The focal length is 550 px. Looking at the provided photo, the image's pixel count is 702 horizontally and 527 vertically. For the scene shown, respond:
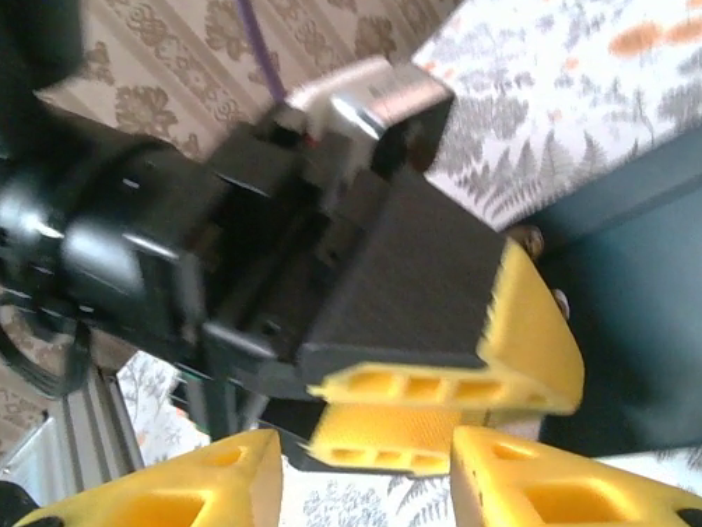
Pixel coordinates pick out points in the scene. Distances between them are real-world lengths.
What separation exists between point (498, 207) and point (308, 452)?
313 millimetres

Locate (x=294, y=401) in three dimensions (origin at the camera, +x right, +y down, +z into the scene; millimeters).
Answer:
(-16, 38, 152)

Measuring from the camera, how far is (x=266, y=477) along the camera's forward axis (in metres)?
0.08

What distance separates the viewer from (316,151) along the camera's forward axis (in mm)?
142

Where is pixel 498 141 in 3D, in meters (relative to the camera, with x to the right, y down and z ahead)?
(0.128, -0.106, 0.470)

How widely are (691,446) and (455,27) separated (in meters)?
0.62

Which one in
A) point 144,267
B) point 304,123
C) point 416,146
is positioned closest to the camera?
point 144,267

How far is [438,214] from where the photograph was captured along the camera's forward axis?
0.440 ft

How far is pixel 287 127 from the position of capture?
13.3 cm

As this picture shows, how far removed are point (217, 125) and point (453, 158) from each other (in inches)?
12.13

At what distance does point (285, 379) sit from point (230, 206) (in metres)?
0.04

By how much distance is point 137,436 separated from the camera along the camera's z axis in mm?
519

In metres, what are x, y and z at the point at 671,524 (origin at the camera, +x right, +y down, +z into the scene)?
(0.035, 0.029, 0.060)

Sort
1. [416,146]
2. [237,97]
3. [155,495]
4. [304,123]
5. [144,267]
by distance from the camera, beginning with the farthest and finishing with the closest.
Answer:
[237,97], [416,146], [304,123], [144,267], [155,495]

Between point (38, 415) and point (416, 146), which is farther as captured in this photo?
point (38, 415)

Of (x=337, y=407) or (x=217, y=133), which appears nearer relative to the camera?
(x=337, y=407)

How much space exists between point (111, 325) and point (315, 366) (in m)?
0.06

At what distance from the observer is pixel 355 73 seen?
18.0cm

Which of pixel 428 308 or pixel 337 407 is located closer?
pixel 428 308

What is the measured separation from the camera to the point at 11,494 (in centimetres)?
35.9

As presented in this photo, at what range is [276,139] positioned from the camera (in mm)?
134

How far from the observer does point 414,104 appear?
0.18 m

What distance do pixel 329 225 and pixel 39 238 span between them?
70 mm
